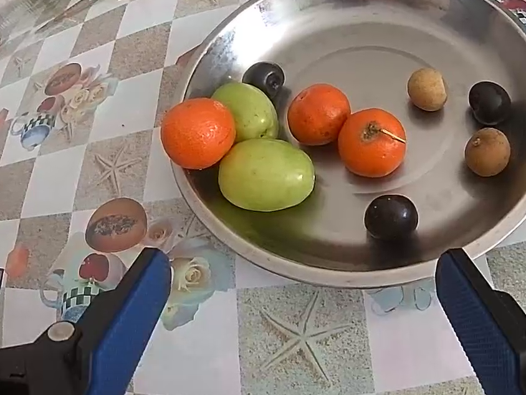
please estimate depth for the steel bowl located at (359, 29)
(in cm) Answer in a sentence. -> Relative to the camera, the steel bowl located at (359, 29) sits at a depth of 27.9 centimetres.
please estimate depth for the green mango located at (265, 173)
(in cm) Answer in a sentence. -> Relative to the camera, the green mango located at (265, 173) sits at a depth of 19.1 centimetres.
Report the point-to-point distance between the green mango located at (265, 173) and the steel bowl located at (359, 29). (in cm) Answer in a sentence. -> The real-world distance between the green mango located at (265, 173) and the steel bowl located at (359, 29) is approximately 14.9 centimetres.
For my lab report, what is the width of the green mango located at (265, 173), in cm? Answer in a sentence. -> From the image, the width of the green mango located at (265, 173) is estimated at 5.0 centimetres.
